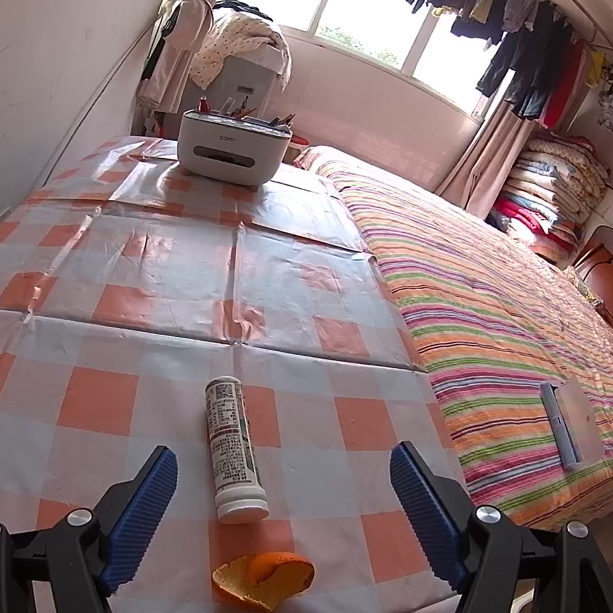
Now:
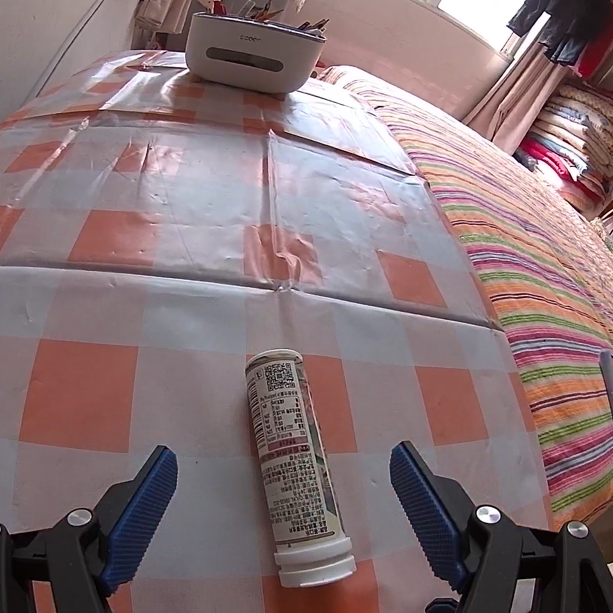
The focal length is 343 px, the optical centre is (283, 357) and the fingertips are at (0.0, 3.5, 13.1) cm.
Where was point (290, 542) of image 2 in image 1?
[223, 486]
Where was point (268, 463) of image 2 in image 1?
[213, 441]
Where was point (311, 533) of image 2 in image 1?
[235, 480]
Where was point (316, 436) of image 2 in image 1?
[244, 426]
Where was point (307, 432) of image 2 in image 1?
[238, 423]
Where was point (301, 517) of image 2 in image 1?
[230, 469]
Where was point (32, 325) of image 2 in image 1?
[68, 357]
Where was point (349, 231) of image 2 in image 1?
[293, 302]
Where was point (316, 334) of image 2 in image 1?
[257, 373]
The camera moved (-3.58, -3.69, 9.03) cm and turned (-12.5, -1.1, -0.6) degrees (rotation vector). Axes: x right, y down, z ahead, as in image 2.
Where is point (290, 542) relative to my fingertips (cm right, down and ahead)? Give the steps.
Same point in image 1: (223, 486)
Lens distortion: noticeable, but triangulation still works here
With the camera's turn undone = (223, 486) rotated by (12.5, 1.1, 0.6) degrees = (232, 405)
Disparity in y = 405 - 542 = -137 px
Pixels from centre = 405 - 357 = 48 px
Depth = (focal length × move down - pixels from centre × move ahead) / disparity = (343 × (-3.69) - 48 × 9.03) / (-137) = (-1265.67 - 433.44) / (-137) = -1699.11 / (-137) = 12.4 cm
Right of the camera ≈ 0.3 cm
Down from the camera ≈ 7.5 cm
Offset = (right, down, depth) - fingertips = (0.3, 7.5, 12.4) - (0.0, 3.5, 13.1) = (0.3, 4.0, -0.7) cm
Between the fingers? no
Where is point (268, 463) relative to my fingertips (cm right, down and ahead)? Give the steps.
Same point in image 1: (213, 441)
Lens distortion: small
With the camera's turn undone = (213, 441) rotated by (12.5, 1.1, 0.6) degrees = (221, 364)
Disparity in y = 364 - 463 = -99 px
Pixels from centre = 364 - 357 = 7 px
Depth = (focal length × move down - pixels from centre × move ahead) / disparity = (343 × (-3.69) - 7 × 9.03) / (-99) = (-1265.67 - 63.21) / (-99) = -1328.88 / (-99) = 13.4 cm
Right of the camera ≈ -0.6 cm
Down from the camera ≈ 4.3 cm
Offset = (right, down, depth) - fingertips = (-0.6, 4.3, 13.4) - (0.0, 3.5, 13.1) = (-0.6, 0.8, 0.3) cm
Between the fingers? yes
